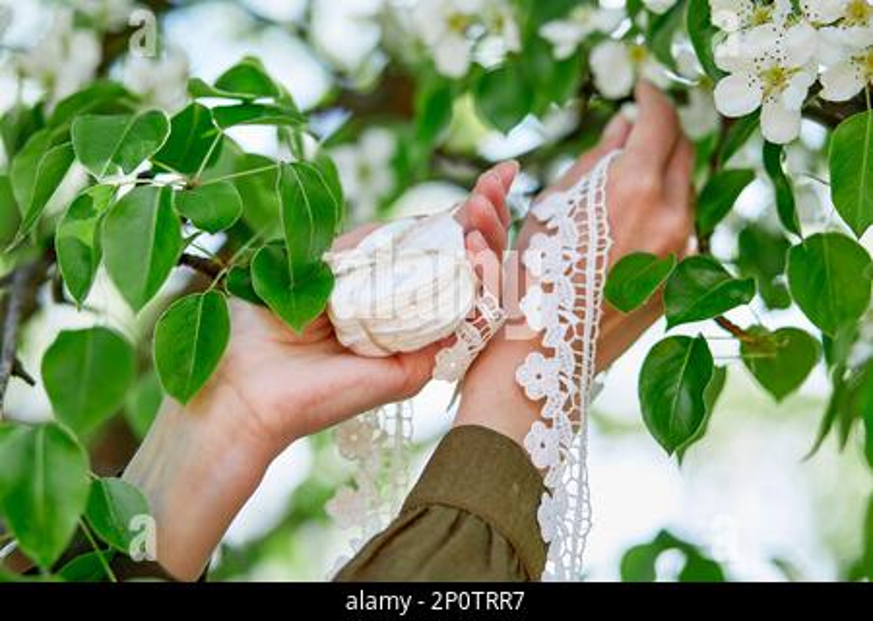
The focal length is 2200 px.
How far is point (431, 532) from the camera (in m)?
1.20
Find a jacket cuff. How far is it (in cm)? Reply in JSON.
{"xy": [487, 488], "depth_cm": 124.6}
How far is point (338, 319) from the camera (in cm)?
128.0
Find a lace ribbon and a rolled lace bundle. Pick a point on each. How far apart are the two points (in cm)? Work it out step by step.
Lace ribbon: at (567, 358), depth: about 132.3 cm
Rolled lace bundle: at (402, 286), depth: about 127.5 cm
Gap across the image: about 10.7 cm
Depth gap = 132.3 - 127.5 = 4.8 cm
Total distance = sqrt(gap across the image^2 + depth gap^2) = sqrt(10.7^2 + 4.8^2) = 11.7 cm
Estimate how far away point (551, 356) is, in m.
1.33
